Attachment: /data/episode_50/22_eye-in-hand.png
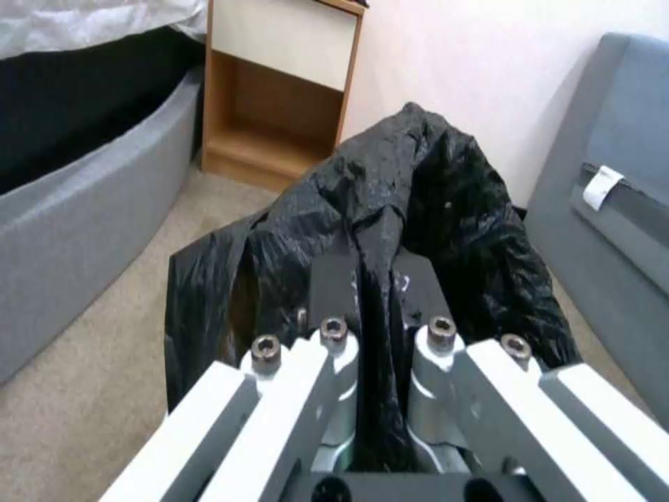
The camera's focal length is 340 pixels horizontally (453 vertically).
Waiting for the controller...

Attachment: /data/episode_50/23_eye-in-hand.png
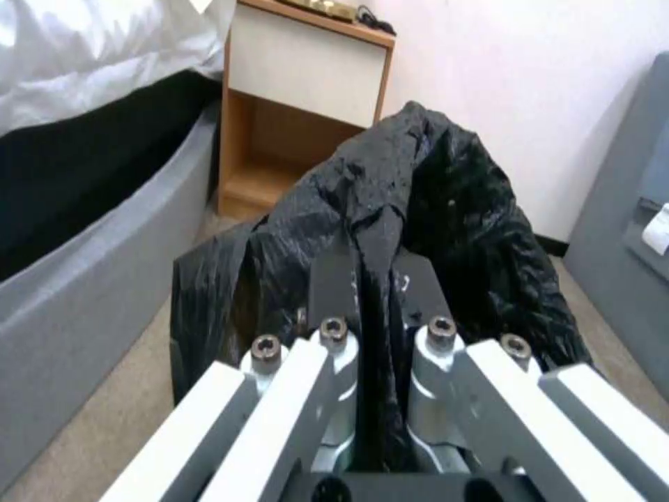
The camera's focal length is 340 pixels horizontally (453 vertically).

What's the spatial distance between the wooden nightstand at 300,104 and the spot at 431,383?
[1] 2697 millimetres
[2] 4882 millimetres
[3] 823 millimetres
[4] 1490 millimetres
[3] 823 millimetres
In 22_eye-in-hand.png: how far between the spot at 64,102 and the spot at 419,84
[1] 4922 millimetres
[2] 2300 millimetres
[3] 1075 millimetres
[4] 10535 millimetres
[3] 1075 millimetres
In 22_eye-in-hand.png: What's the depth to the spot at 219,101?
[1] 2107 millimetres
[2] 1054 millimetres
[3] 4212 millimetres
[2] 1054 millimetres
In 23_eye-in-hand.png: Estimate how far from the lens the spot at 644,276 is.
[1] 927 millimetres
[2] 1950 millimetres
[1] 927 millimetres
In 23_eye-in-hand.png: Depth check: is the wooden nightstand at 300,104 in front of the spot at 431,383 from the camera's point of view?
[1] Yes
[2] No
[2] No
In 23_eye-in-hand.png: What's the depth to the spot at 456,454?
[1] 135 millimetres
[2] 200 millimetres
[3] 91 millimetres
[3] 91 millimetres
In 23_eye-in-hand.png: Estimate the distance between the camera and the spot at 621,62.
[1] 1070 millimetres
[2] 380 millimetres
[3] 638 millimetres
[1] 1070 millimetres
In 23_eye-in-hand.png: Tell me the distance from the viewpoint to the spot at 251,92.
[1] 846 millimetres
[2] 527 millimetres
[1] 846 millimetres
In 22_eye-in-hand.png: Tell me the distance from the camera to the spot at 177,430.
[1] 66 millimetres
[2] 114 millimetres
[1] 66 millimetres
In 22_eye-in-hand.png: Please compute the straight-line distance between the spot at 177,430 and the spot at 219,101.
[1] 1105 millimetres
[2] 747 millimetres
[1] 1105 millimetres
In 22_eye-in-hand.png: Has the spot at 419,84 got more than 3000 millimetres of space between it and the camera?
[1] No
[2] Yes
[1] No
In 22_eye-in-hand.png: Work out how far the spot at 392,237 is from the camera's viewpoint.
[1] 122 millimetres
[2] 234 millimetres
[1] 122 millimetres
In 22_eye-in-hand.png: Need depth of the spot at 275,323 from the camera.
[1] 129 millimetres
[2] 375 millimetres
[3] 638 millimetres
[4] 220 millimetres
[1] 129 millimetres
